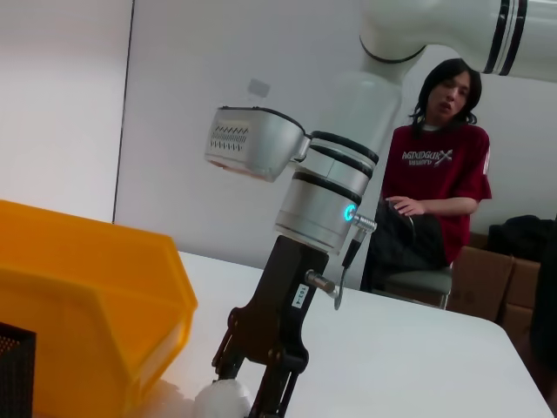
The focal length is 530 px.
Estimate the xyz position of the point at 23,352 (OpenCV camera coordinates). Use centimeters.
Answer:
(-14.1, 7.9, 30.2)

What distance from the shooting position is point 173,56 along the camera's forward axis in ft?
2.51

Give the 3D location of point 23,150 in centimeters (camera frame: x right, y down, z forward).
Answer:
(-27.2, -6.7, 58.3)

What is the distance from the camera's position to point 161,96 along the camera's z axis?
0.78 meters

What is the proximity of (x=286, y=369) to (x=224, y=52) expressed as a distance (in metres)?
0.52

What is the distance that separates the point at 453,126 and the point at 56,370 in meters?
1.89

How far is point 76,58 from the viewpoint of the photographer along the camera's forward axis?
0.64 metres

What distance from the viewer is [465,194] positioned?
6.584 ft

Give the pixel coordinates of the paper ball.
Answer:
[224,400]

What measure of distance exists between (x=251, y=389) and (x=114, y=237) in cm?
18.8

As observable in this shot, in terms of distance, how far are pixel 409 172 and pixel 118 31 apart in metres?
1.60

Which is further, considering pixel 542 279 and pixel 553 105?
pixel 553 105

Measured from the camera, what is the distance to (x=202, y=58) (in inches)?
29.91

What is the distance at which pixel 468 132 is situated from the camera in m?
1.99

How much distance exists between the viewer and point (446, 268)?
6.732 ft

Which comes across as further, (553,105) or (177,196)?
(553,105)

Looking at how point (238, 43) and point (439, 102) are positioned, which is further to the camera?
point (439, 102)

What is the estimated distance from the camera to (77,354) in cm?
37.5
